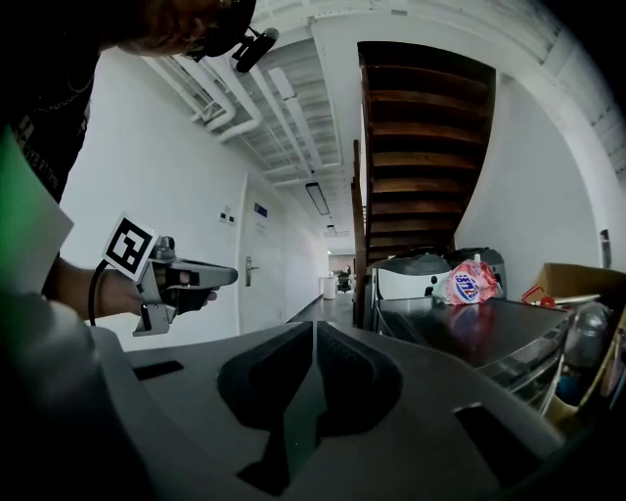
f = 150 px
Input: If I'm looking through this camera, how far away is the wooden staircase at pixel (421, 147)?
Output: About 3.4 ft.
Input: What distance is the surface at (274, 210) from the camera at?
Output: About 7.3 ft.
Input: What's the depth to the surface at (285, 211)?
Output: About 8.5 ft.
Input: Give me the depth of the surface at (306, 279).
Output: About 12.0 ft.
